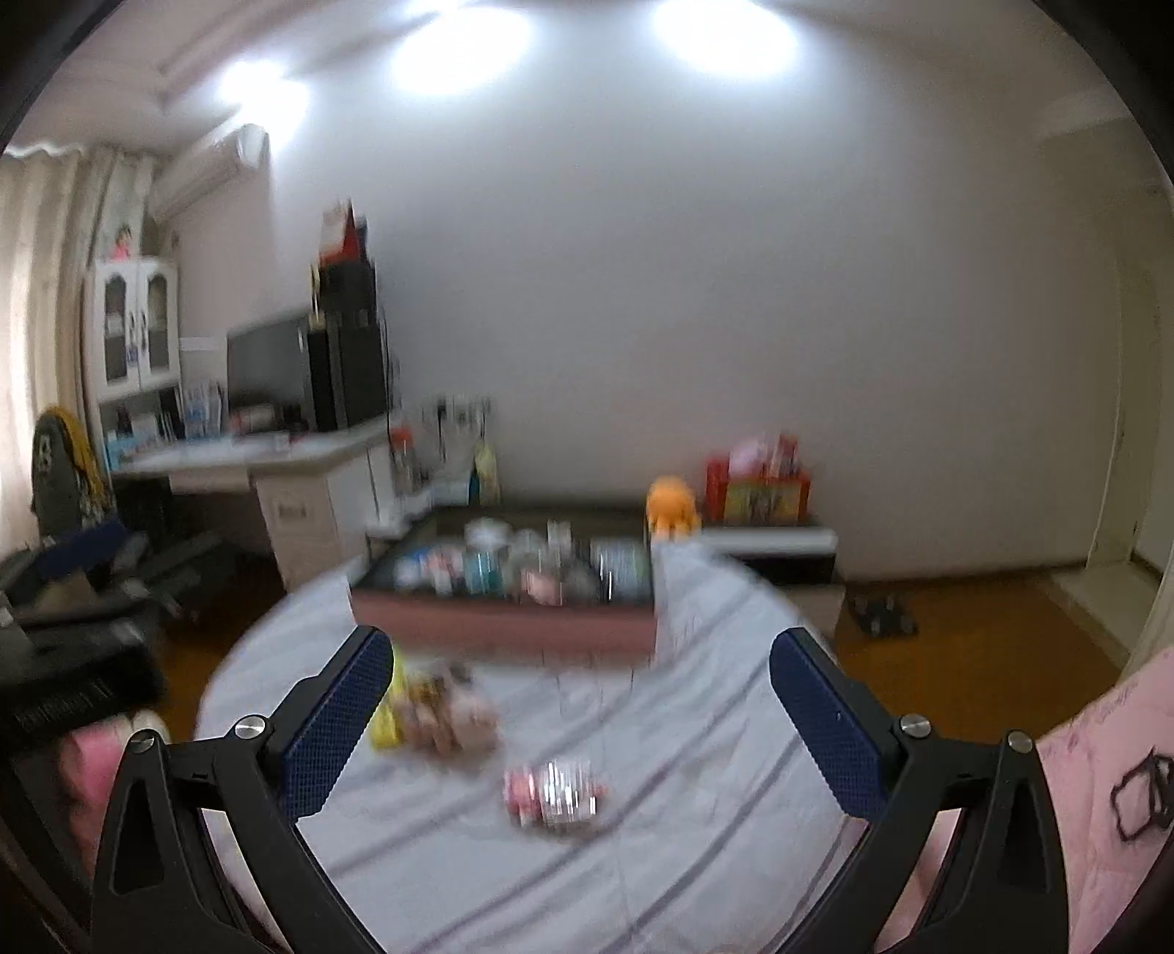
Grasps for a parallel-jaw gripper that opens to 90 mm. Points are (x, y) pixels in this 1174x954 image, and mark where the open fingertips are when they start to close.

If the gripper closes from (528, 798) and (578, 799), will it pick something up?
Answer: No

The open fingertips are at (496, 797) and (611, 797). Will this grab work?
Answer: Yes

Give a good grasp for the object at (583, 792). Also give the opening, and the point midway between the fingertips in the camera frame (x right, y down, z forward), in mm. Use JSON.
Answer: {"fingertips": [[552, 755], [556, 853]], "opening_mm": 74, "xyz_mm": [-14, 174, 223]}

